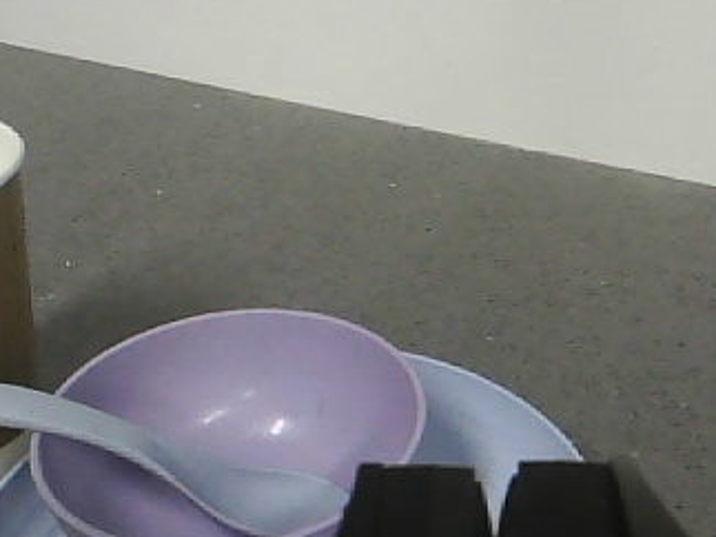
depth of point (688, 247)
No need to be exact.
About 61 cm.
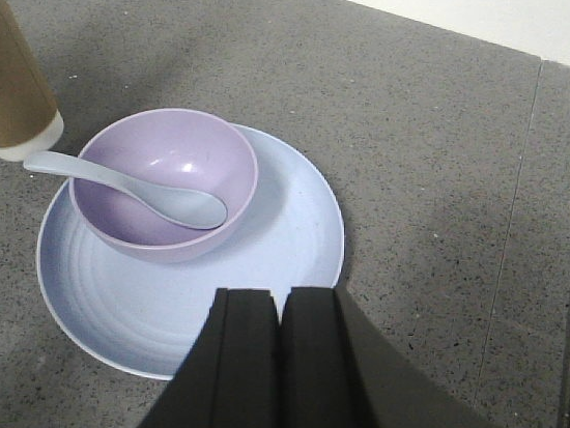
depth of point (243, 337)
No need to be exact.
About 9 cm.
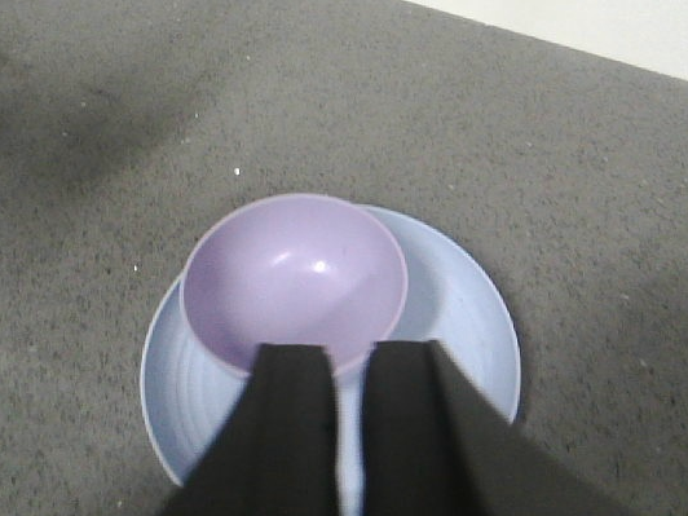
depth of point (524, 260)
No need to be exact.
About 45 cm.
